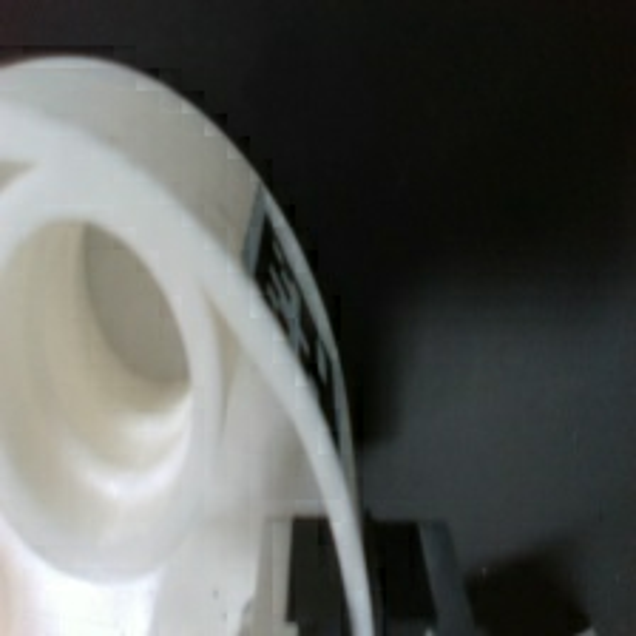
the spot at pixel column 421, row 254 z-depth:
3 in
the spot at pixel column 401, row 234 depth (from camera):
3 in
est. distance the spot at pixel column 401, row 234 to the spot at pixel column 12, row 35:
3 in
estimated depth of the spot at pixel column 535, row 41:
3 in
